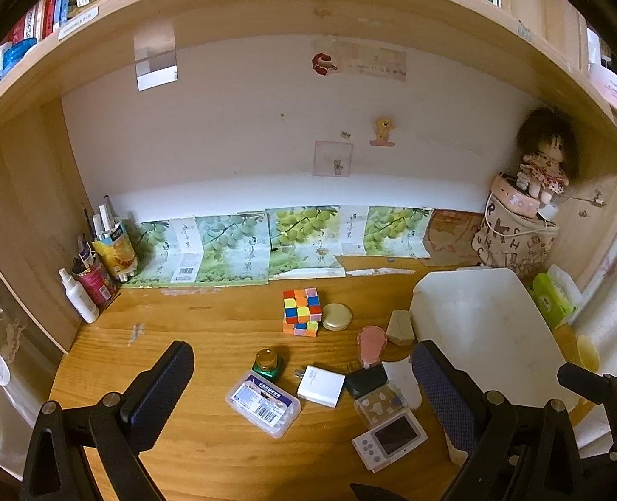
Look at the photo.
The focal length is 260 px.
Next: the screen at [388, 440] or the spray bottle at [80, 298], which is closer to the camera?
The nearer one is the screen.
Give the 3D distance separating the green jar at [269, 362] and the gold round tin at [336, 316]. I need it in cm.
It comes to 14.5 cm.
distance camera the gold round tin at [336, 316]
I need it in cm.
Approximately 42.6 cm.
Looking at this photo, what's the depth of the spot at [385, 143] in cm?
It's 45.6 cm away.
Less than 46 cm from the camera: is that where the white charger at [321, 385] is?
Yes
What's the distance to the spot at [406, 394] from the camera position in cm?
It's about 31.3 cm away.
